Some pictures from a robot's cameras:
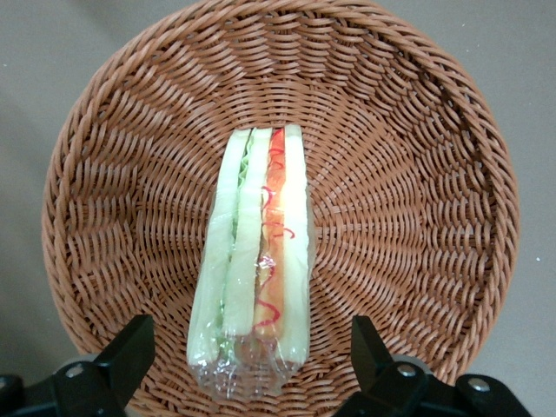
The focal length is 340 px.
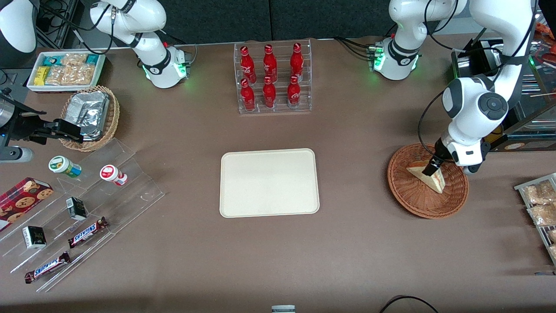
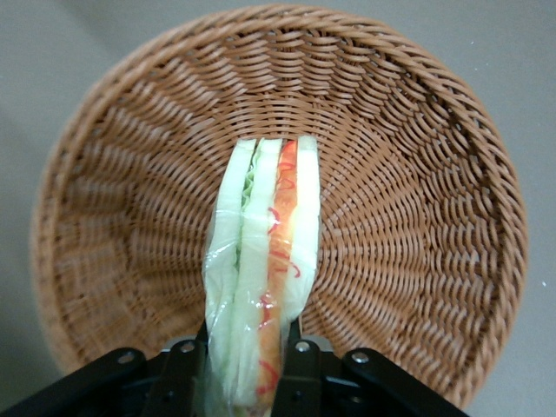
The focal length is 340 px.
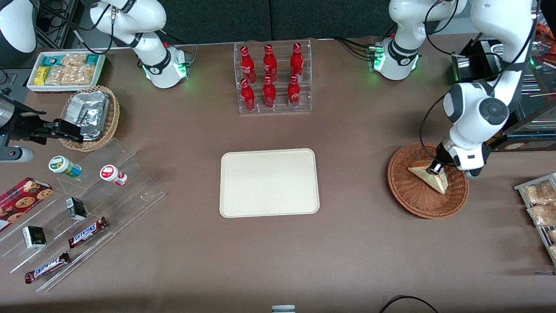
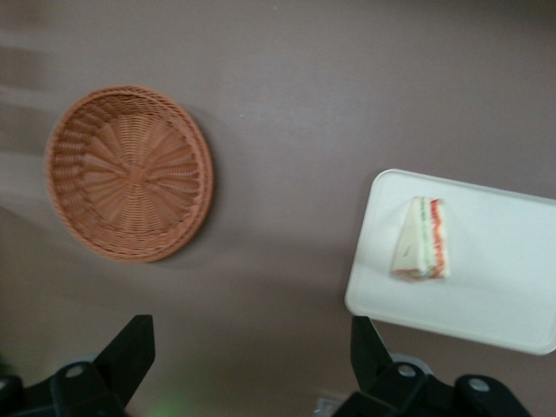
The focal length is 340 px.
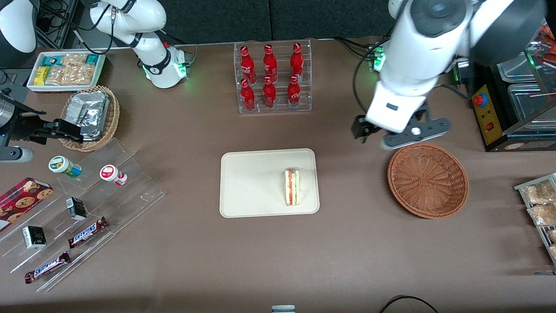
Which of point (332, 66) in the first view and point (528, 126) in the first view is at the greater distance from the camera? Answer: Point (528, 126) in the first view
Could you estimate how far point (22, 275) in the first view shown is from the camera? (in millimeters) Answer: 257 mm
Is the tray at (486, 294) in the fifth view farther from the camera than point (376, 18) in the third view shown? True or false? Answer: True
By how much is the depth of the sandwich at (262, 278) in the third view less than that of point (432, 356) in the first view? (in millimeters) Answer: 75 mm
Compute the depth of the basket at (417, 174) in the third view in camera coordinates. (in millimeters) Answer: 238 mm
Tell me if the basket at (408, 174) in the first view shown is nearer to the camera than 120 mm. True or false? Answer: False
